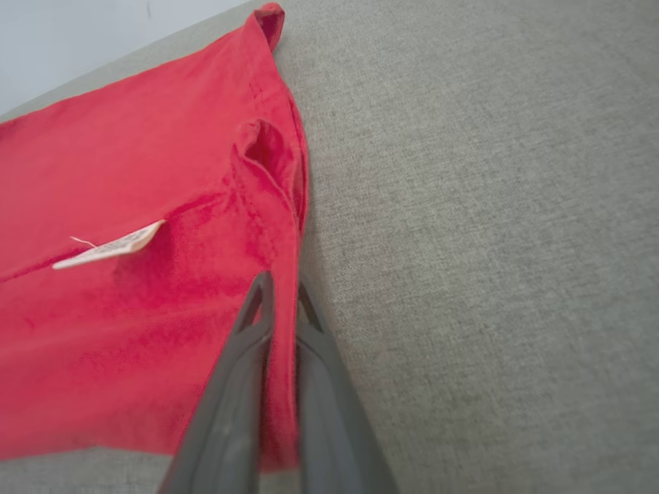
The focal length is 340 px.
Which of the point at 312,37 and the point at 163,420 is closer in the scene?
the point at 163,420

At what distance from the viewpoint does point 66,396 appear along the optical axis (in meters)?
0.11

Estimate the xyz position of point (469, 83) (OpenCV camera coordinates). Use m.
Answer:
(0.060, -0.070, 0.155)

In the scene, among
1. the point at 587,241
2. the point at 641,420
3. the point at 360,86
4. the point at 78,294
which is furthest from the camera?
the point at 360,86

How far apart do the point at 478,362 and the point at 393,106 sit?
0.11 m

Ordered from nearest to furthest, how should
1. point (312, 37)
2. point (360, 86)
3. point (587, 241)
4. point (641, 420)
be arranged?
point (641, 420) → point (587, 241) → point (360, 86) → point (312, 37)

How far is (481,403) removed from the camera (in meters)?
0.09

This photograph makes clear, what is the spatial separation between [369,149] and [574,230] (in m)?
0.08

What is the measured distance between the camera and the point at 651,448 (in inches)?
3.12

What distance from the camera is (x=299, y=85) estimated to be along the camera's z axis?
18.3 centimetres

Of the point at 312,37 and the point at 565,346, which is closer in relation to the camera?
the point at 565,346

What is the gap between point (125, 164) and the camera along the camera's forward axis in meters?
0.17

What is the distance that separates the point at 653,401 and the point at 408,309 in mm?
62

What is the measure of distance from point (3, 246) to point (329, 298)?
17.4cm

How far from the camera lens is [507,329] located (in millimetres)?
98

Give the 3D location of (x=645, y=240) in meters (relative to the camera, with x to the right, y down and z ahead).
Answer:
(0.091, -0.002, 0.103)

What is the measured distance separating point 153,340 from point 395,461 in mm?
87

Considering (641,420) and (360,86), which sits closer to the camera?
(641,420)

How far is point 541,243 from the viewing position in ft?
0.36

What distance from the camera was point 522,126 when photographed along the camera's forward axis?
135 mm

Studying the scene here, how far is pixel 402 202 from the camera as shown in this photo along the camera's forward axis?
0.416 ft

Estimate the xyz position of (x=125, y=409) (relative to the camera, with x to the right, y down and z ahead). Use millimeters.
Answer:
(-66, 53, 99)

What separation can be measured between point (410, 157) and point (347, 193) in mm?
28
